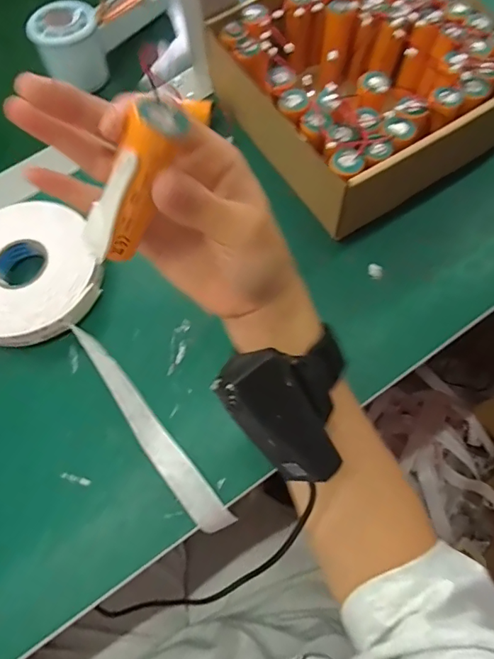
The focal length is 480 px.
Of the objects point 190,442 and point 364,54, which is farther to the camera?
point 364,54

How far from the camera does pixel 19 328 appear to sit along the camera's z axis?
33.5cm

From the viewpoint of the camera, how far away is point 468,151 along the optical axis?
38.3 cm

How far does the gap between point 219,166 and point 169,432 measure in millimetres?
190

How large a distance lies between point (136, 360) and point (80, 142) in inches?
7.02

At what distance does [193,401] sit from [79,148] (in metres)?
0.190

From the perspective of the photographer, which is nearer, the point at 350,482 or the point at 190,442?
the point at 350,482

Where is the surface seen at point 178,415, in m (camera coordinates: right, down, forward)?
(-0.047, 0.059, 0.336)

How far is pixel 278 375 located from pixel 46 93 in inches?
5.90

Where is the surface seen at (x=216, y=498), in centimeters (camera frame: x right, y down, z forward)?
(-2.0, 10.7, 31.3)

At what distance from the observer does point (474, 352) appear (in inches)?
34.10

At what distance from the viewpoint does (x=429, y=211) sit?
376mm

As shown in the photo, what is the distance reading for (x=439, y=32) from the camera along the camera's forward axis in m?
0.344

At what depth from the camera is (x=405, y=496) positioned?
27.1cm

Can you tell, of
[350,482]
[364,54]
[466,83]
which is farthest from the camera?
[364,54]

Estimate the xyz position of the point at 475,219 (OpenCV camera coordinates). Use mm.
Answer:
(181, -88, 372)

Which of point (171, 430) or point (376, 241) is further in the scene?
point (376, 241)

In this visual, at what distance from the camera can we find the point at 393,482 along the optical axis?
0.879 feet

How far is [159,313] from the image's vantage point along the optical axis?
1.180 ft

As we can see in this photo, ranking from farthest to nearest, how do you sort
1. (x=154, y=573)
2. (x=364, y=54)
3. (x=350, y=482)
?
(x=154, y=573) > (x=364, y=54) > (x=350, y=482)

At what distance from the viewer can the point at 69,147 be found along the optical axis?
8.08 inches

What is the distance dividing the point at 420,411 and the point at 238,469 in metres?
0.541

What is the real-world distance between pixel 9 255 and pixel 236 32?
0.808 ft
